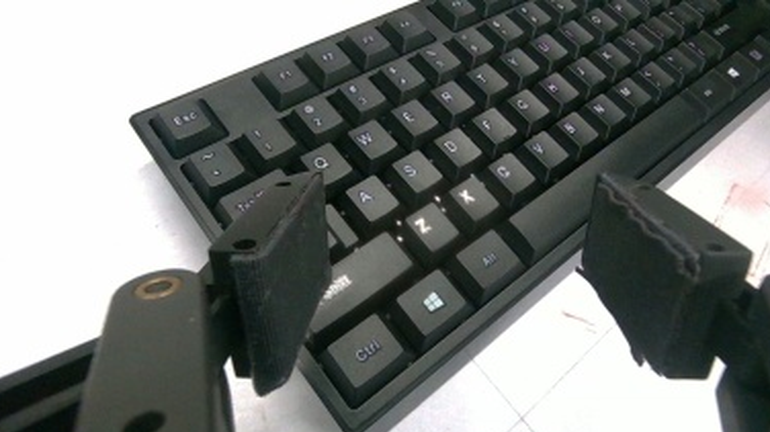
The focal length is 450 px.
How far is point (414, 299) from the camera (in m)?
0.131
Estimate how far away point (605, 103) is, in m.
0.181
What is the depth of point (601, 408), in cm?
14.3
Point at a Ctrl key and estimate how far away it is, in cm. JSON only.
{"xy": [365, 357], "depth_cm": 12.2}
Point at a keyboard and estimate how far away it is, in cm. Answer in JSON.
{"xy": [461, 109], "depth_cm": 16.6}
